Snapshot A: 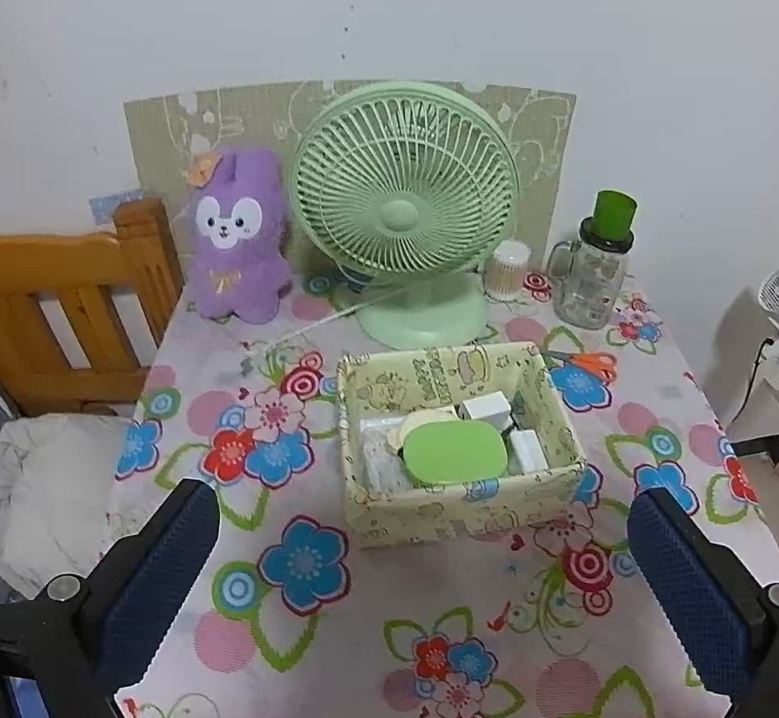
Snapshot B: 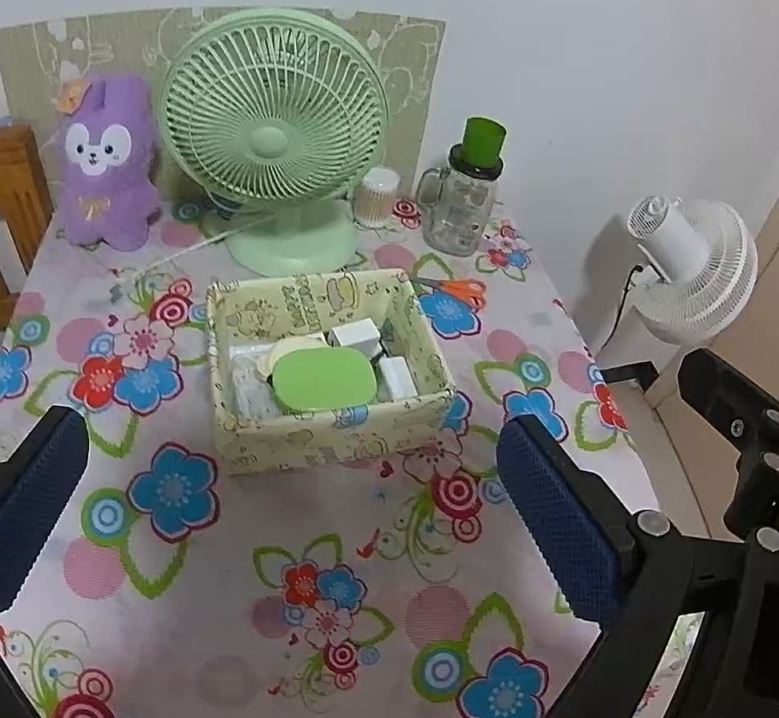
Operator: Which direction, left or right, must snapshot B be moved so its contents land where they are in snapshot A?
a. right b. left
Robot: a. right
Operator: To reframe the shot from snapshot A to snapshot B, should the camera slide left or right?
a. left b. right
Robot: b. right
